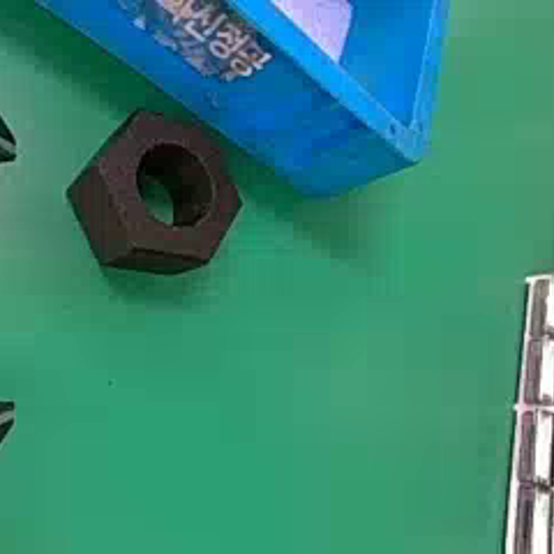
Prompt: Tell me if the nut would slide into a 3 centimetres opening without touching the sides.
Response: No.

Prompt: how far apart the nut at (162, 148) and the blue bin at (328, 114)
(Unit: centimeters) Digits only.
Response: 11.4

